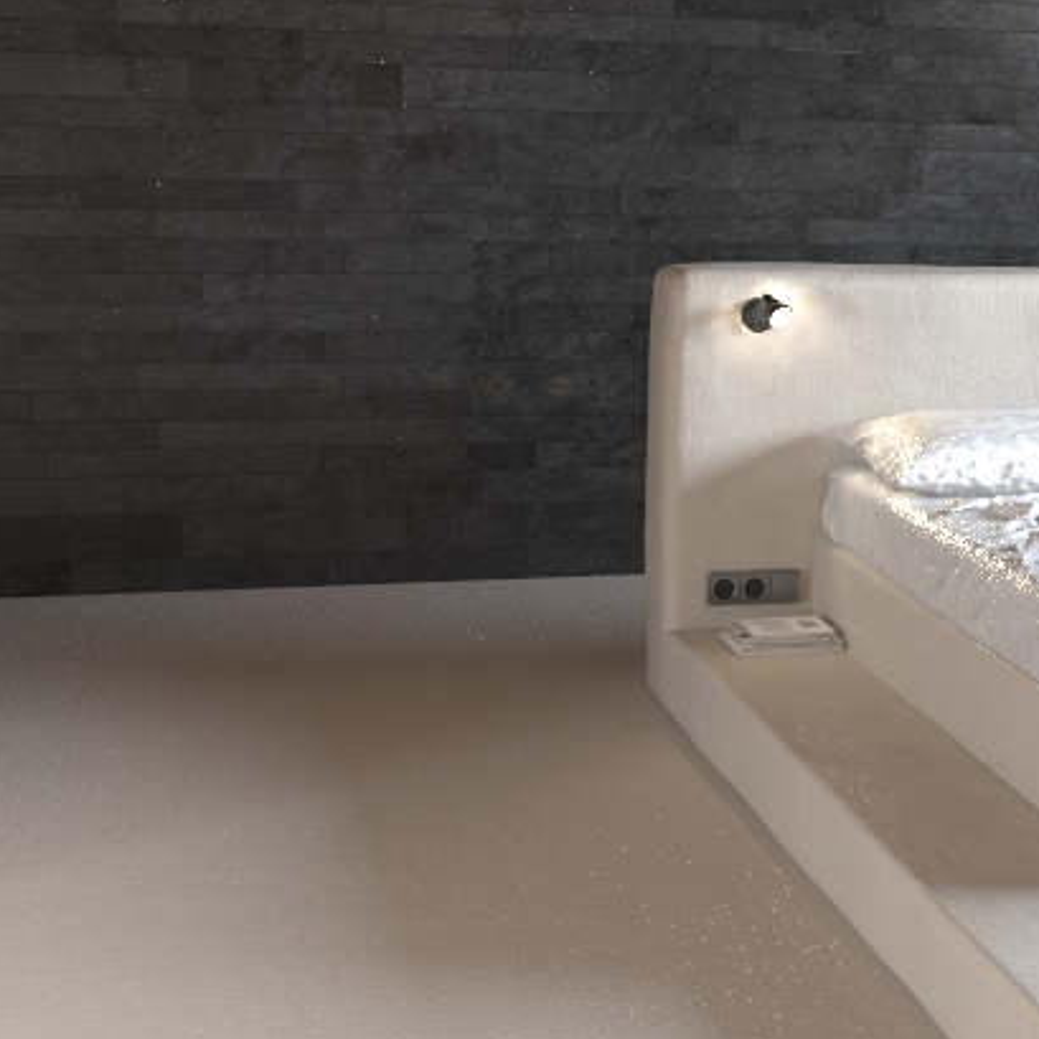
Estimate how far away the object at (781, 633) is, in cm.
560.6
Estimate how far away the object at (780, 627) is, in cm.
560.3
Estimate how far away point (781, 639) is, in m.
5.589
